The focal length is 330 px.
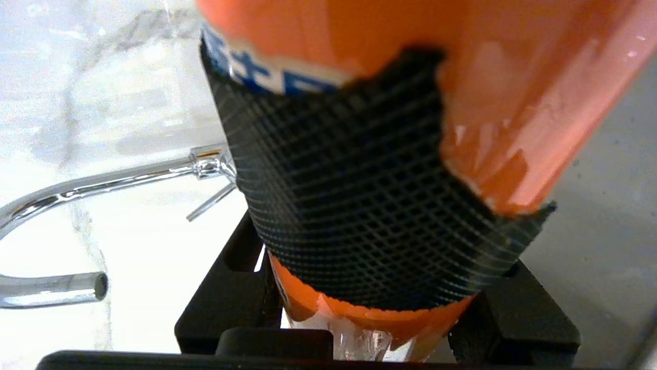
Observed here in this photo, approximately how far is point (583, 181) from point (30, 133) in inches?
25.31

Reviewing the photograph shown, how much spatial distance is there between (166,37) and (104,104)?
4.57 inches

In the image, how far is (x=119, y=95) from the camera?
0.423 metres

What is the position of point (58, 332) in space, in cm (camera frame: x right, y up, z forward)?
(-41.2, -21.8, 50.4)

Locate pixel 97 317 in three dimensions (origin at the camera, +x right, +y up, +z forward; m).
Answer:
(-0.362, -0.201, 0.518)

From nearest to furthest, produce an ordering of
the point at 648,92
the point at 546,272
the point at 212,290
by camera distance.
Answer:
the point at 212,290
the point at 648,92
the point at 546,272

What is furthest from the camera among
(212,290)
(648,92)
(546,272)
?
(546,272)

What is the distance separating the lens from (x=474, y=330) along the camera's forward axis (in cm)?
8.6

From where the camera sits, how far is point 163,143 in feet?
1.520

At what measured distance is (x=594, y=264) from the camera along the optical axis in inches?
14.46

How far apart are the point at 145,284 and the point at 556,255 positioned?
590 millimetres

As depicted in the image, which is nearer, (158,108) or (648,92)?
(648,92)

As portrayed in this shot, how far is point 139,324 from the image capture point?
55.5 centimetres

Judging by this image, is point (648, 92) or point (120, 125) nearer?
point (648, 92)

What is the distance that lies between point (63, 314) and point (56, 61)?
36.3 cm

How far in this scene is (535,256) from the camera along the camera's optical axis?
429 mm

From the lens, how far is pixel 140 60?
1.384 feet

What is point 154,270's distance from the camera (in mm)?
530

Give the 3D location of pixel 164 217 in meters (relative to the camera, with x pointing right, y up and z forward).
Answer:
(-0.250, -0.043, 0.507)

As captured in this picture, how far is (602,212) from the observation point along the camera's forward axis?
1.144ft

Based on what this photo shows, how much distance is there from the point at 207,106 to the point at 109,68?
0.123 meters

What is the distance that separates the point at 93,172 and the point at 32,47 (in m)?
0.156

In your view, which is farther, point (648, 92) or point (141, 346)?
point (141, 346)
